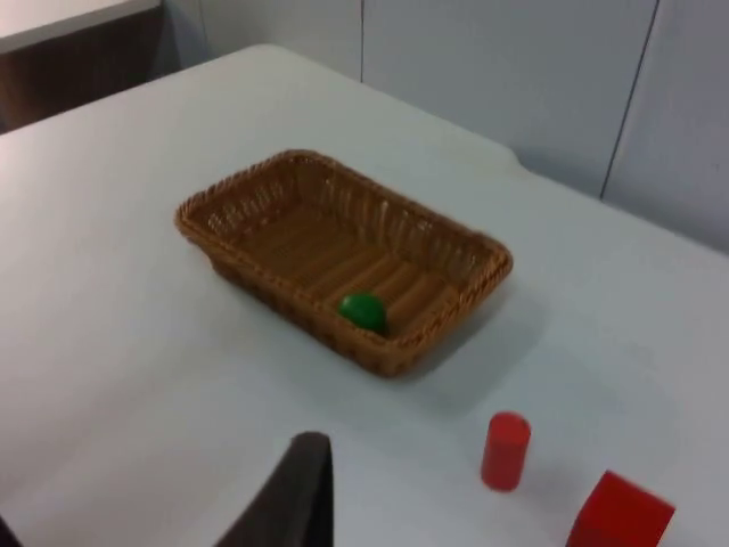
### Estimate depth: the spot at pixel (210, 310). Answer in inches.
~25.9 in

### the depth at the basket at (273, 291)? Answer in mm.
~590 mm

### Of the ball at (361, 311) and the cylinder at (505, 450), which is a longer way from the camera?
the ball

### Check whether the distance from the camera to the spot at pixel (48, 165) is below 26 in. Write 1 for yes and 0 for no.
0

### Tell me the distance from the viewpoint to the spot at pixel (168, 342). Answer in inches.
~24.6 in

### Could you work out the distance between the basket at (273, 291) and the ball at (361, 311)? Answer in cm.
~7.7 cm

